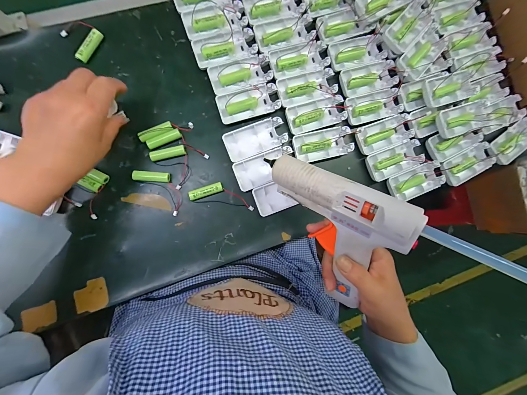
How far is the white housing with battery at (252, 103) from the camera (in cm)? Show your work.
Opposite edges: (220, 116), (279, 99)
Actual size: about 9.4 cm
Apparent size = sqrt((279 - 220)^2 + (116 - 99)^2) = 61 px
Focal length: about 230 px
Distance from the camera = focal length * actual size / apparent size = 230 * 9.4 / 61 = 35.4 cm
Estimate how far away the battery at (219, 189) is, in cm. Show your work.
Opposite edges: (188, 196), (254, 207)
Actual size: about 10.0 cm
Apparent size = sqrt((254 - 188)^2 + (207 - 196)^2) = 67 px
Distance from the camera = focal length * actual size / apparent size = 230 * 10.0 / 67 = 34.3 cm
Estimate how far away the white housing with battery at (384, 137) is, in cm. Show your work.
Opposite edges: (359, 149), (412, 130)
Actual size: about 9.4 cm
Apparent size = sqrt((412 - 359)^2 + (149 - 130)^2) = 56 px
Distance from the camera = focal length * actual size / apparent size = 230 * 9.4 / 56 = 38.6 cm
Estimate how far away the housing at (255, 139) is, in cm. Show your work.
Opposite edges: (228, 154), (287, 133)
Actual size: about 9.7 cm
Apparent size = sqrt((287 - 228)^2 + (154 - 133)^2) = 63 px
Distance from the camera = focal length * actual size / apparent size = 230 * 9.7 / 63 = 35.4 cm
